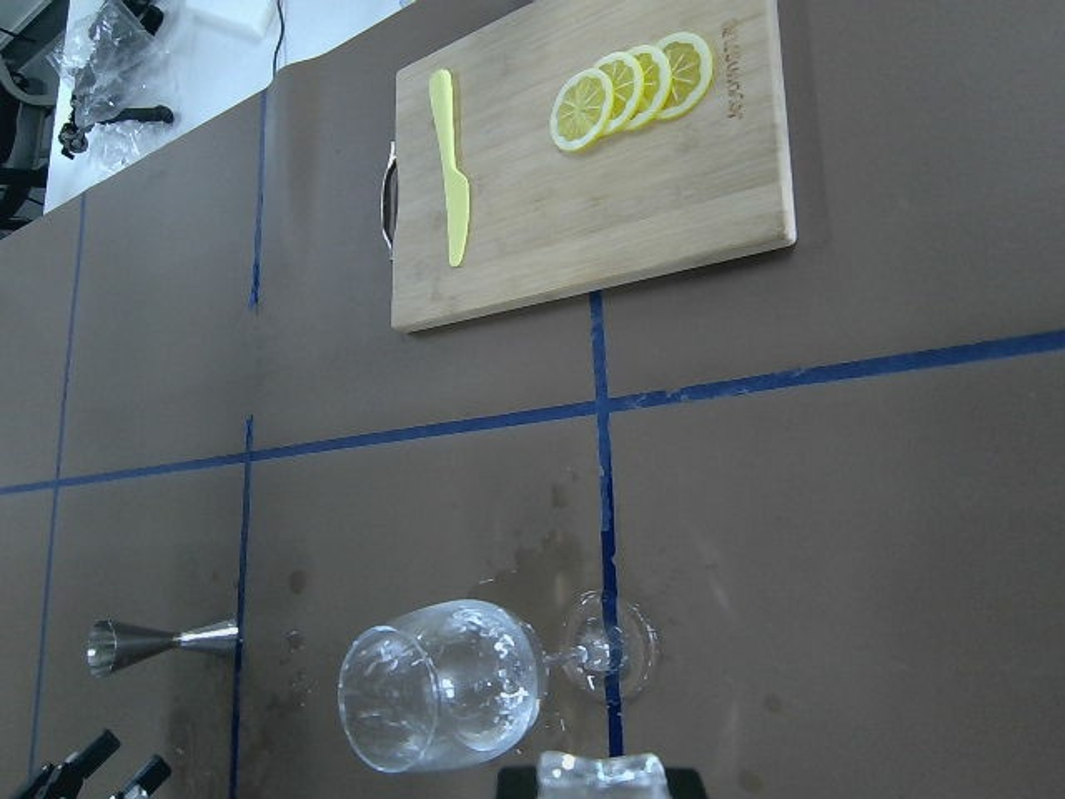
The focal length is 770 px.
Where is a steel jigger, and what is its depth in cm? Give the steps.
Pixel: (117, 645)
Endpoints: (87, 648), (233, 648)
Size in the image = 233 - 87 = 146 px
Physical size: about 12.3 cm
Depth = focal length * physical size / size in the image = 770 * 12.3 / 146 = 64.9 cm
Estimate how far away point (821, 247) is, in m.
0.458
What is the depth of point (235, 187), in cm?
83.8
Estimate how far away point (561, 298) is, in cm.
56.2
